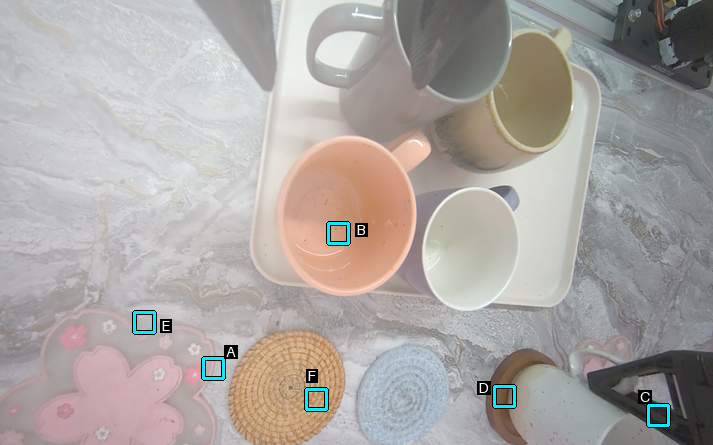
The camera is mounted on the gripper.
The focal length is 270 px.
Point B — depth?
Approximately 9.7 inches

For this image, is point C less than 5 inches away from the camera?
No

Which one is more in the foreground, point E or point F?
Point E

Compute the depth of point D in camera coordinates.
Approximately 12.7 inches

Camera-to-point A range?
Approximately 9.0 inches

